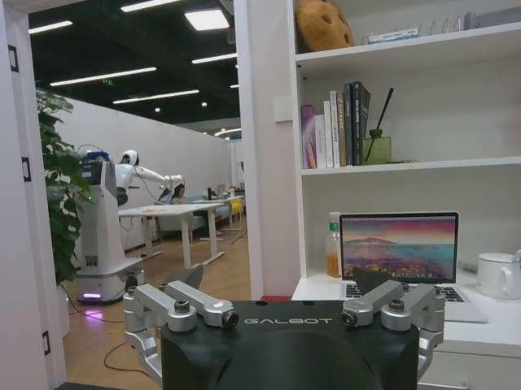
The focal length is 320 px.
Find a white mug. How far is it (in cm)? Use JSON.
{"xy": [500, 268], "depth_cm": 77.2}
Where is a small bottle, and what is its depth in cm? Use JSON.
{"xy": [334, 237], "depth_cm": 100.5}
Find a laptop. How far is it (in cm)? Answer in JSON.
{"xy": [411, 247], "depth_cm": 86.7}
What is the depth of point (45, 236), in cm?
150.0
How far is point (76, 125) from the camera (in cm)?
390.8
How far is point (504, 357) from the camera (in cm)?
59.5
